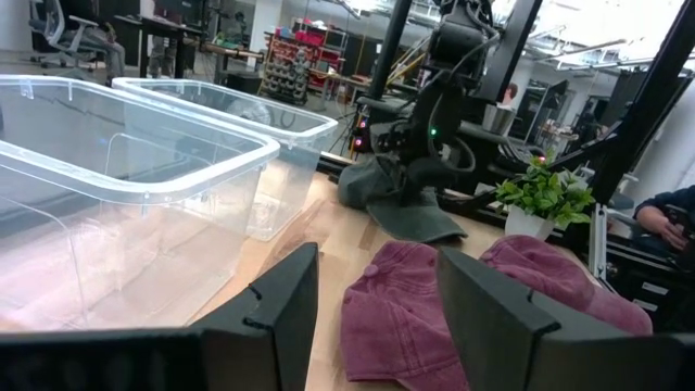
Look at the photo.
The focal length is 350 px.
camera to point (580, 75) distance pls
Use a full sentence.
Point (580, 75) lies at roughly 164.0 inches from the camera.
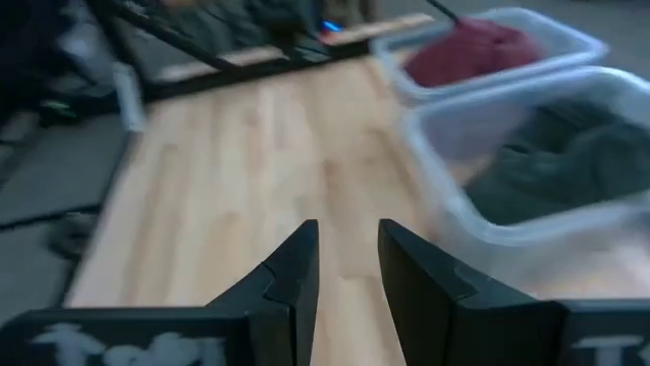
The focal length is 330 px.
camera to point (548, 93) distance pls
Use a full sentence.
Point (548, 93) lies at roughly 14.9 inches from the camera.
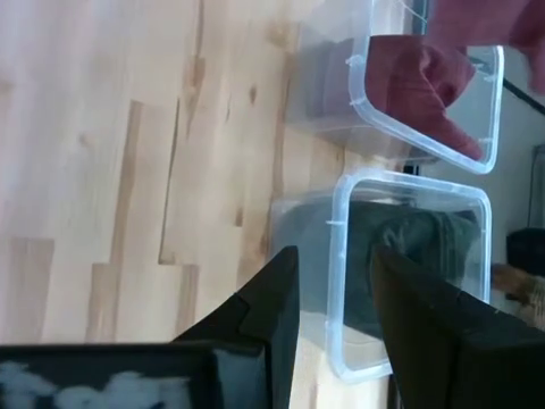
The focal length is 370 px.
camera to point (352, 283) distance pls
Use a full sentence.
Point (352, 283) lies at roughly 15.1 inches from the camera.
